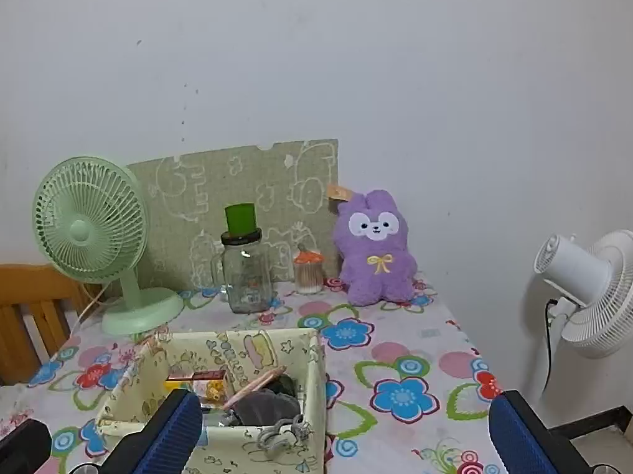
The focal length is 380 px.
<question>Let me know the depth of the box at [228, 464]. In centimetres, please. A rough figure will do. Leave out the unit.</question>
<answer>28</answer>
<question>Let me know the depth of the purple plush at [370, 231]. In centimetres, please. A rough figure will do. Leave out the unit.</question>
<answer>67</answer>
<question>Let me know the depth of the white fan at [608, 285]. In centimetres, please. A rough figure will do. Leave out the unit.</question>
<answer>64</answer>
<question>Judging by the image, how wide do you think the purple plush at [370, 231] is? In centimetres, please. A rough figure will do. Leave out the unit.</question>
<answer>12</answer>
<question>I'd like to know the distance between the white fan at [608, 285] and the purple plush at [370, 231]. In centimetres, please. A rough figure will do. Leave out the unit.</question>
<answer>49</answer>
